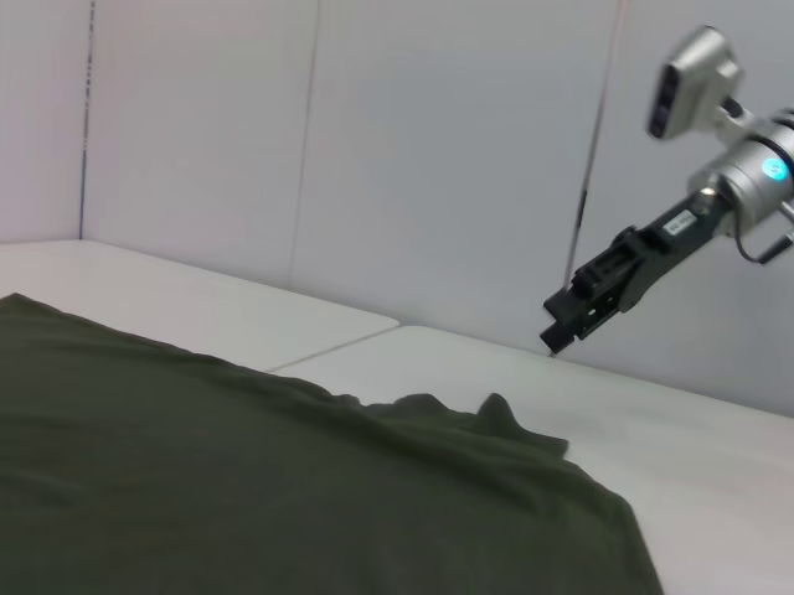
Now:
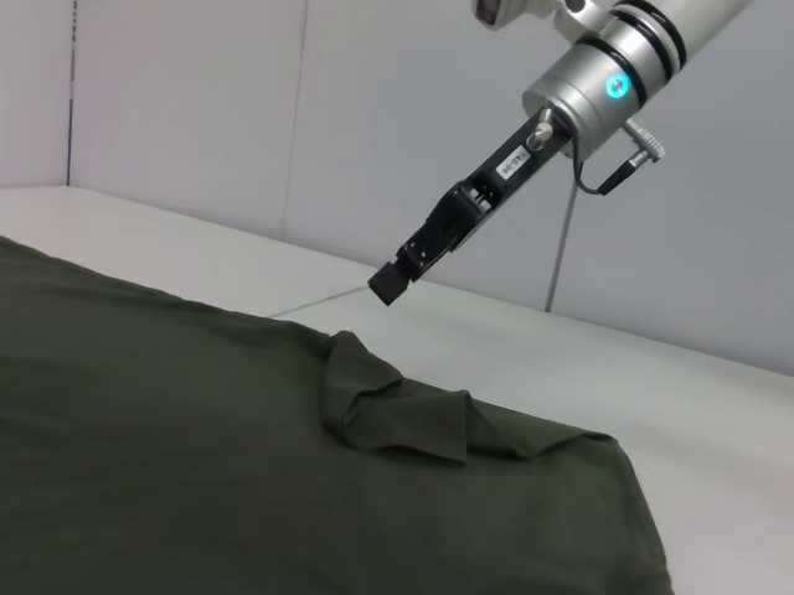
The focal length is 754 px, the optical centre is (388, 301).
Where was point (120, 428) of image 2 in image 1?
[133, 486]
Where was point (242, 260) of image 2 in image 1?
[251, 311]
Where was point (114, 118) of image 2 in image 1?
[126, 173]
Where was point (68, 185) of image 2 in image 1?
[81, 238]
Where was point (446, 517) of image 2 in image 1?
[453, 572]
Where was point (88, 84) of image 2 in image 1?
[101, 141]
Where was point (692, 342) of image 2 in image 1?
[697, 387]
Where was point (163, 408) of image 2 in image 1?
[174, 465]
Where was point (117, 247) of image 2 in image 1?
[128, 300]
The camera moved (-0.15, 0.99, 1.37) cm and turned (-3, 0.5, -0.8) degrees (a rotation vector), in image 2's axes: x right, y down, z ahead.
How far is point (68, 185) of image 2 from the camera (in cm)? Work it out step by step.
In image 1: (81, 238)
Lens distortion: small
Without the rotation = (81, 238) rotated by (3, -0.5, 0.8) degrees = (73, 193)
Parallax in y = 193 − 185 = 8 px, too small to triangulate
Depth by eye ≈ 112.4 cm
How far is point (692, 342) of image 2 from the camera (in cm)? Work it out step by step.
In image 1: (697, 387)
Lens distortion: small
Without the rotation = (697, 387) rotated by (3, -0.5, 0.8) degrees = (687, 351)
Parallax in y = 351 − 342 = 9 px, too small to triangulate
Depth by eye ≈ 80.5 cm
